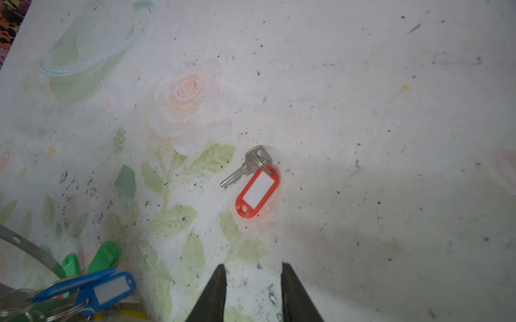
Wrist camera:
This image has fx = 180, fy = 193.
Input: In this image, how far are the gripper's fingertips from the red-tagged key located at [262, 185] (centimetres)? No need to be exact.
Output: 8 centimetres.
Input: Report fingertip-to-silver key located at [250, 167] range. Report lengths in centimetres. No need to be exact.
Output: 9 centimetres.
